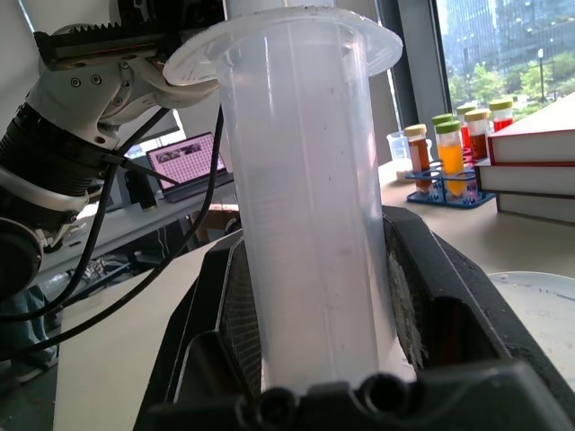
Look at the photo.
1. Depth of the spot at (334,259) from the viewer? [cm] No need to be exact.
7
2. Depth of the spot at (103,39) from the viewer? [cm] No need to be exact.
13
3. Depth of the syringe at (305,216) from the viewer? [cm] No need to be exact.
7
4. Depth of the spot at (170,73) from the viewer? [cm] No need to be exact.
8
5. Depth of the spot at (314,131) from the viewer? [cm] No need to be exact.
7
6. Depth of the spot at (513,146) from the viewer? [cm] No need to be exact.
37
